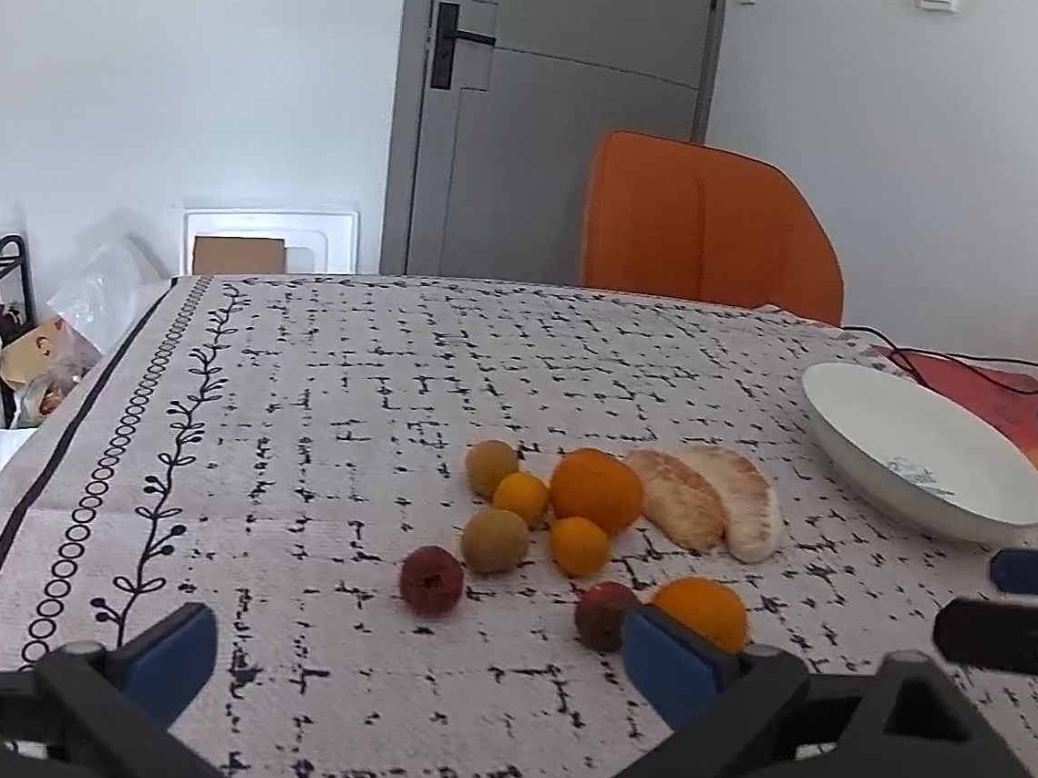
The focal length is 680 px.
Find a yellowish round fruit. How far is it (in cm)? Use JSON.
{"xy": [498, 539], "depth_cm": 26.7}
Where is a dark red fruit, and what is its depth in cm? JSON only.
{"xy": [431, 576], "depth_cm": 24.3}
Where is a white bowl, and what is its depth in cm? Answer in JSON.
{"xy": [918, 453], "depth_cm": 40.2}
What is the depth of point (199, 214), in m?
1.643
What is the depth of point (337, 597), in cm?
25.0
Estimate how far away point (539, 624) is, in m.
0.251
